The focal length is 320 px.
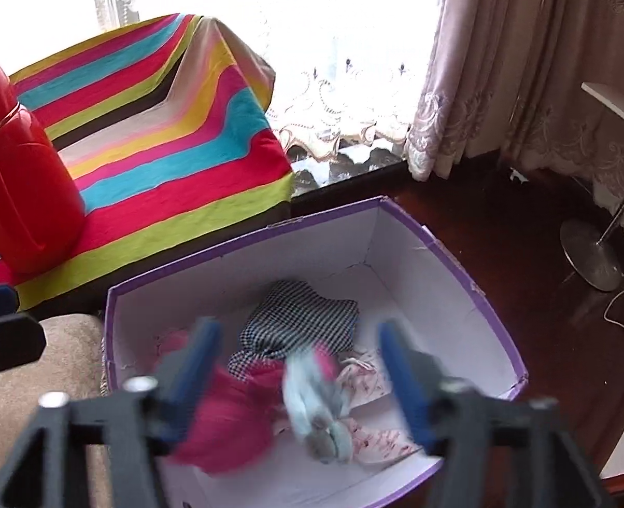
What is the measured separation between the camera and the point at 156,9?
0.542 meters

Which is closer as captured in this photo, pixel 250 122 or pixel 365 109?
pixel 250 122

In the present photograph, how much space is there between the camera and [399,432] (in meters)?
0.278

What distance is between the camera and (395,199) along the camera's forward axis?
125.3 cm

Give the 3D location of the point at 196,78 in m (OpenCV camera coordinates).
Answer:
(-0.175, -0.268, 0.413)

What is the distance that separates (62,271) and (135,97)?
384 millimetres

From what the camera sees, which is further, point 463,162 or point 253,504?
point 463,162

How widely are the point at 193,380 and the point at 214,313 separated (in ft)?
0.903

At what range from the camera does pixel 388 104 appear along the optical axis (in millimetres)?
1133

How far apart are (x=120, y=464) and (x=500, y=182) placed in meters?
1.718

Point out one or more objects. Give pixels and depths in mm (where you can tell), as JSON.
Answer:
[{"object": "red flask", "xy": [11, 175]}, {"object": "striped cloth", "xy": [171, 145], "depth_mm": 417}]

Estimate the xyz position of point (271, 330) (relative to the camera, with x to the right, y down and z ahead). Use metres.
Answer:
(-0.039, 0.075, 0.305)

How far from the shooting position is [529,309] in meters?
0.956

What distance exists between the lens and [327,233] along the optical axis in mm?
337

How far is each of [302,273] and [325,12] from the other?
81.2 cm

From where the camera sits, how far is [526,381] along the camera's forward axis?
8.18 inches

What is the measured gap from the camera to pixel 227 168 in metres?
0.379

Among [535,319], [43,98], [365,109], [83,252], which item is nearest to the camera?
[83,252]
